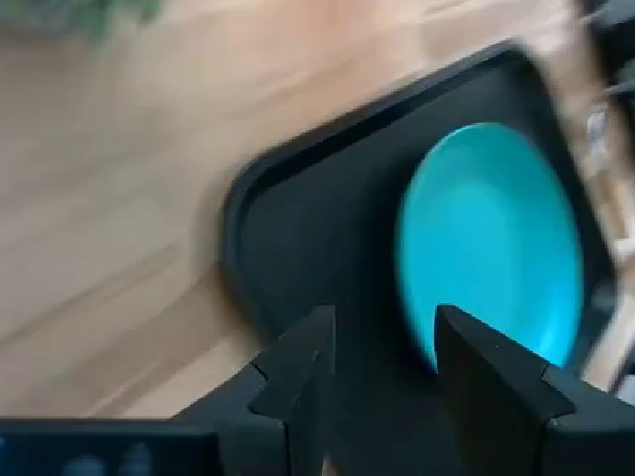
Prompt: What depth would a depth sensor at the camera report for point (67,349)?
(1) 34.9cm
(2) 17.3cm
(3) 12.2cm
(4) 24.6cm
Response: (4) 24.6cm

Prompt: From the camera, how far is point (221,444)?
(1) 7.3cm
(2) 3.6cm
Response: (2) 3.6cm

Prompt: camera-to-point (299,234) minus camera-to-point (43,87)?
(1) 7.3cm
(2) 14.1cm
(3) 27.1cm
Response: (1) 7.3cm

Prompt: Calculate the distance from point (299,234) to point (221,444).
(1) 29.3cm
(2) 12.7cm
(3) 19.3cm
Response: (1) 29.3cm

Prompt: Give me the depth of point (81,412).
(1) 24.5cm
(2) 44.8cm
(3) 13.4cm
Response: (1) 24.5cm

Prompt: Estimate the distance between the camera and point (132,94).
(1) 46.5cm
(2) 28.0cm
(3) 16.8cm
(4) 10.1cm
Response: (2) 28.0cm

Prompt: does point (53,189) sit further than 20cm away from the lens
(1) No
(2) Yes
Response: (2) Yes

Prompt: Estimate the true distance between point (132,94) and point (43,87).
(1) 0.6cm
(2) 4.5cm
(3) 2.3cm
(4) 1.2cm
Response: (2) 4.5cm

